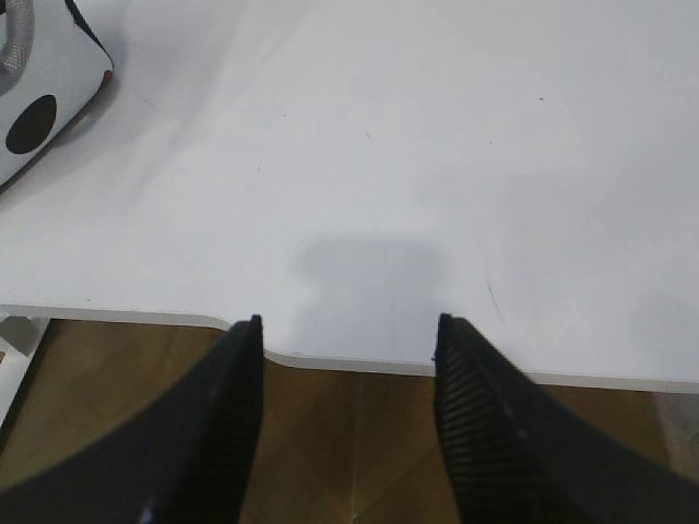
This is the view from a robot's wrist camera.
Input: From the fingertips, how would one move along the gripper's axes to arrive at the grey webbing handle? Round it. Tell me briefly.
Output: 0.20m left, 0.04m up and 0.26m forward from the fingertips.
